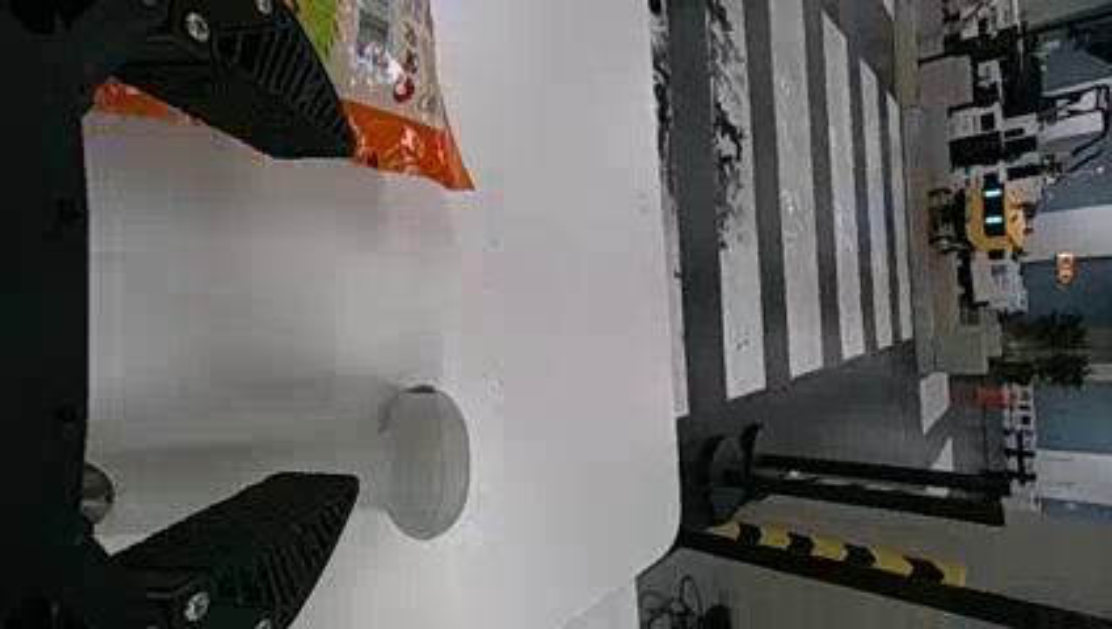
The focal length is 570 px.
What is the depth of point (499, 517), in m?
0.36
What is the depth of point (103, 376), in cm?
21.3
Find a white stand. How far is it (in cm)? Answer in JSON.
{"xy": [428, 462], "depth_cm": 23.6}
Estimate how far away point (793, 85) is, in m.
3.11
